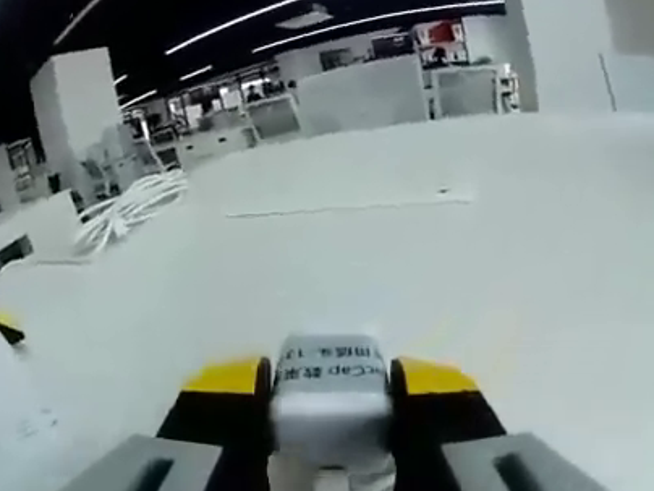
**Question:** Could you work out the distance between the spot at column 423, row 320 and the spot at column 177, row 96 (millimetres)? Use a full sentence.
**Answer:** The straight-line distance between the spot at column 423, row 320 and the spot at column 177, row 96 is 5440mm.

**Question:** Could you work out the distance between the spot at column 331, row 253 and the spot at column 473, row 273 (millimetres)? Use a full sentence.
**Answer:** The straight-line distance between the spot at column 331, row 253 and the spot at column 473, row 273 is 110mm.

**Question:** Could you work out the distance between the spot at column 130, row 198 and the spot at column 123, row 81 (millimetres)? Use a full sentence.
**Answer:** The straight-line distance between the spot at column 130, row 198 and the spot at column 123, row 81 is 5855mm.

